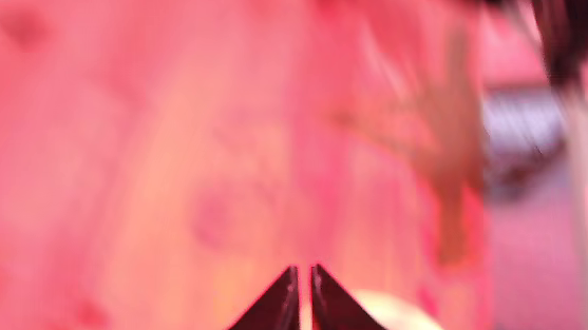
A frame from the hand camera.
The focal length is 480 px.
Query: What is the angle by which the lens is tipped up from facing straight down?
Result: about 27°
